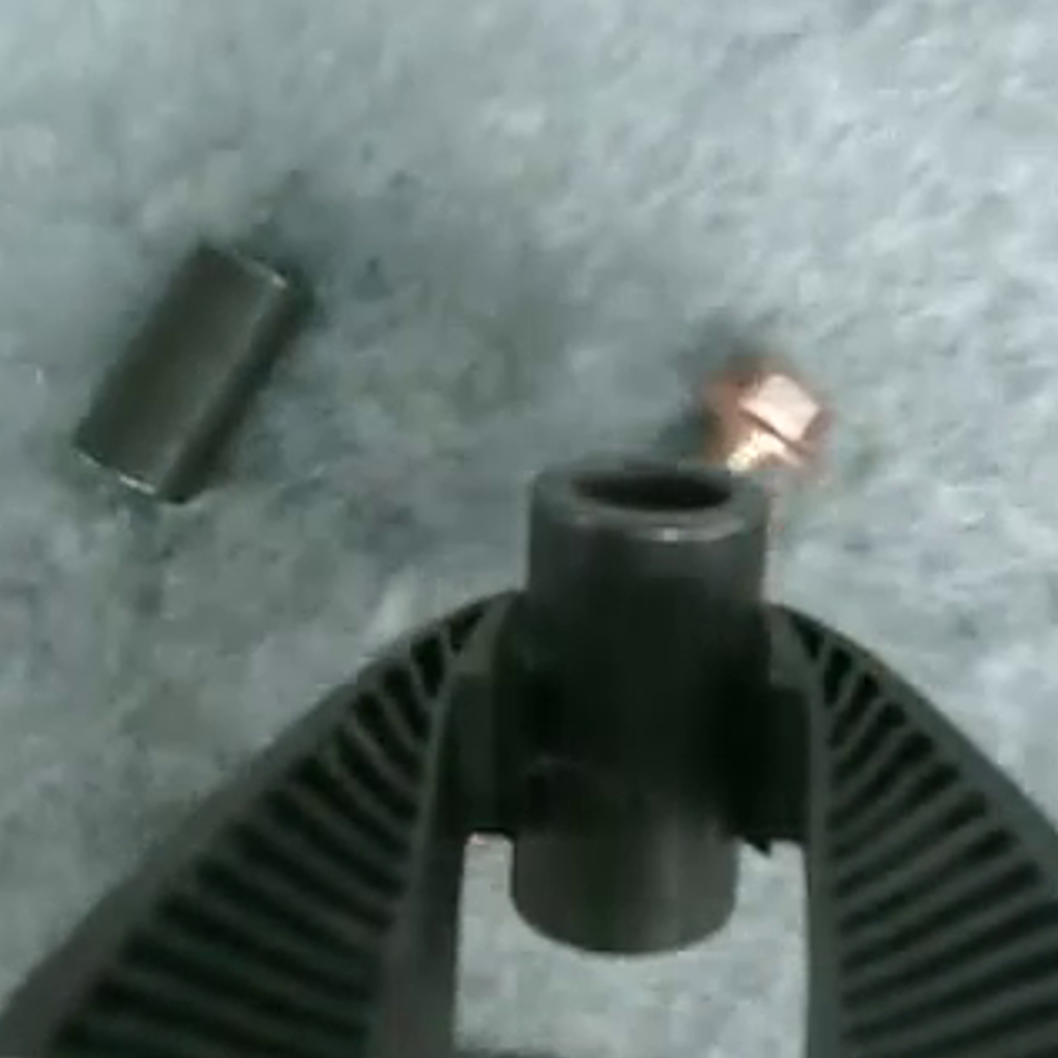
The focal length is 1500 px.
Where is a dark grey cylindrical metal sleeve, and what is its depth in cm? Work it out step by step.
Position in the image: (178, 395)
Endpoints: (123, 481), (256, 261)
Size in pixels = sqrt((256 - 123)**2 + (481 - 261)**2) = 257 px
True size ~ 3.4 cm
Depth = focal length * true size / size in pixels = 1500 * 3.4 / 257 = 19.8 cm
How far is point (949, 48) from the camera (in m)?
0.21
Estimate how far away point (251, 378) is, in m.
0.21
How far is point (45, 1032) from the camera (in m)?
0.07
